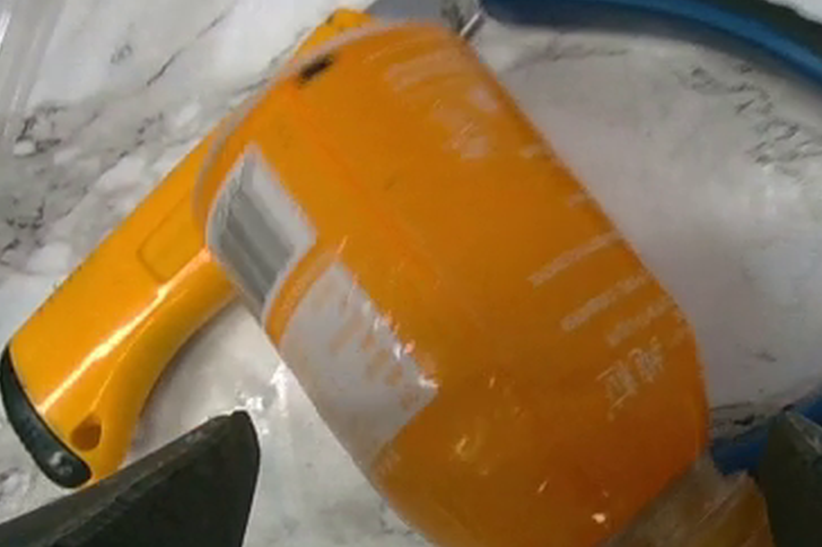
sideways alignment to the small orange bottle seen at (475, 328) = 4 mm to the left.
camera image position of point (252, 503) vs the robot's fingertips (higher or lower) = Lower.
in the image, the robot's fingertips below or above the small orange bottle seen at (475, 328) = Below.
